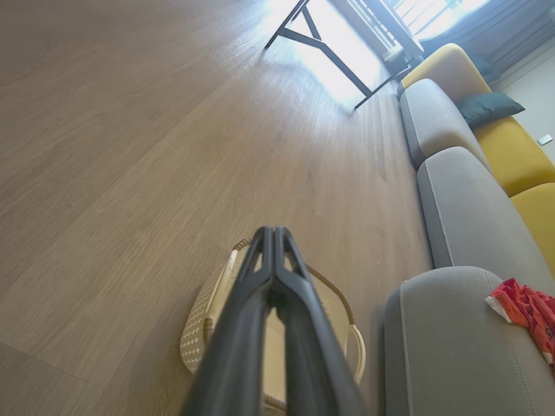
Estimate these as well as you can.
the grey-and-yellow sofa at (515, 155) distance to camera - 188.7 cm
measured depth of pixel (171, 45) - 86.1 cm
closer one (pixel (117, 96), pixel (457, 215)) - Pixel (117, 96)
